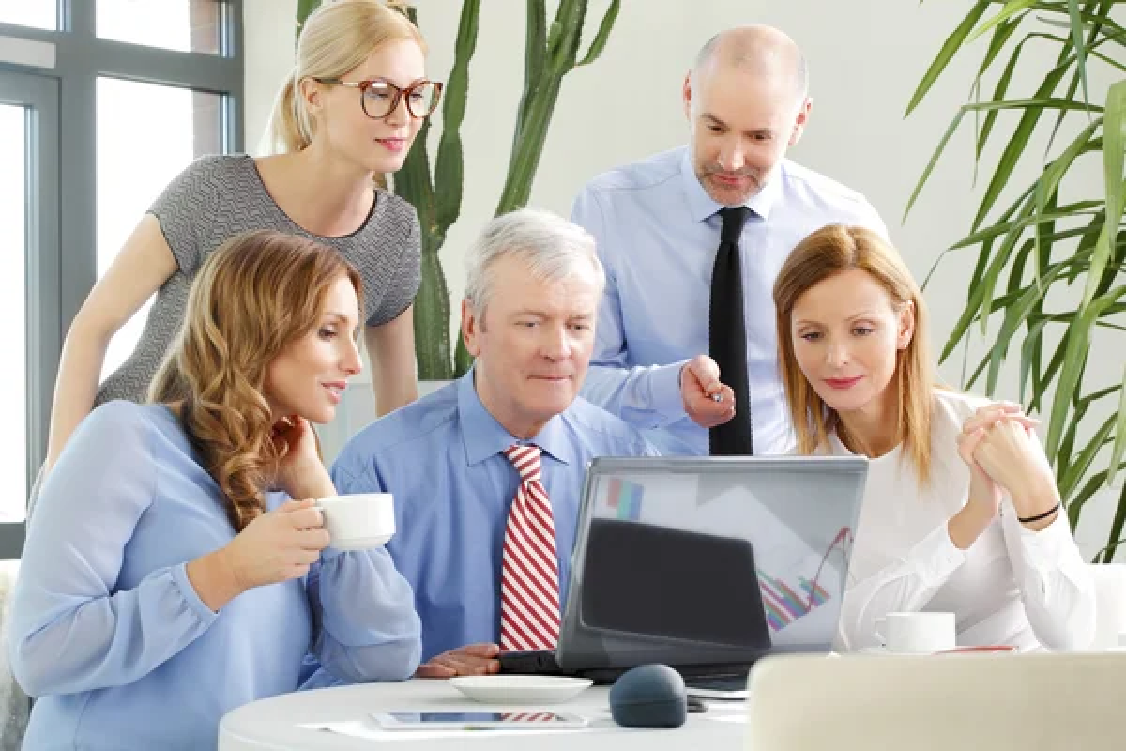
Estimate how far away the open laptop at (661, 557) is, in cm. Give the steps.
Opposite edges: (502, 653), (825, 651)
Physical size ≈ 31.1 cm
Size in pixels = sqrt((825 - 502)^2 + (653 - 651)^2) = 323 px
Focal length ≈ 3140 px
Distance from the camera = focal length * physical size / size in pixels = 3140 * 31.1 / 323 = 302.3 cm
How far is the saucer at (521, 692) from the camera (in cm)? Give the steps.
Opposite edges: (449, 682), (592, 685)
Physical size ≈ 13.5 cm
Size in pixels = sqrt((592 - 449)^2 + (685 - 682)^2) = 143 px
Distance from the camera = focal length * physical size / size in pixels = 3140 * 13.5 / 143 = 296.4 cm
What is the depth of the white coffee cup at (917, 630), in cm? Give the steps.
Opposite edges: (879, 632), (955, 632)
Physical size ≈ 7.6 cm
Size in pixels = 955 - 879 = 76 px
Distance from the camera = focal length * physical size / size in pixels = 3140 * 7.6 / 76 = 314.0 cm
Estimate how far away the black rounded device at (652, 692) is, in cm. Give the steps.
Opposite edges: (608, 696), (687, 696)
Physical size ≈ 7.1 cm
Size in pixels = 687 - 608 = 79 px
Distance from the camera = focal length * physical size / size in pixels = 3140 * 7.1 / 79 = 282.2 cm
